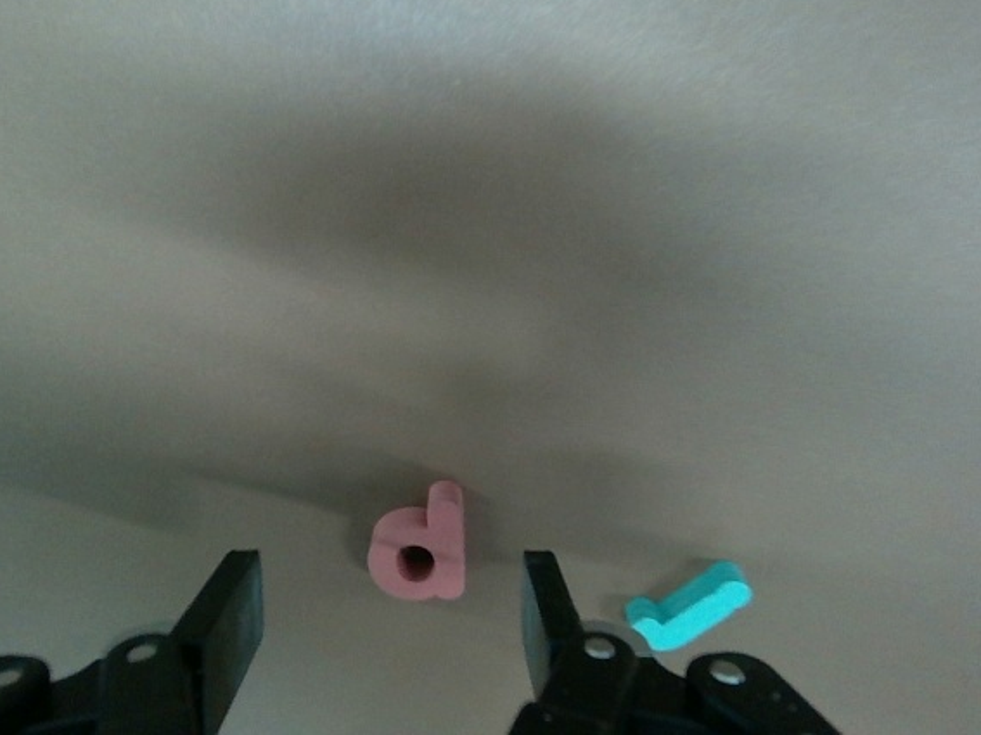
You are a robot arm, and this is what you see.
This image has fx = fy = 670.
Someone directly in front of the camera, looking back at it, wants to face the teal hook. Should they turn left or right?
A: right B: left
B
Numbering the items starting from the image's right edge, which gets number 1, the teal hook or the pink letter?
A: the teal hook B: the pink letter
A
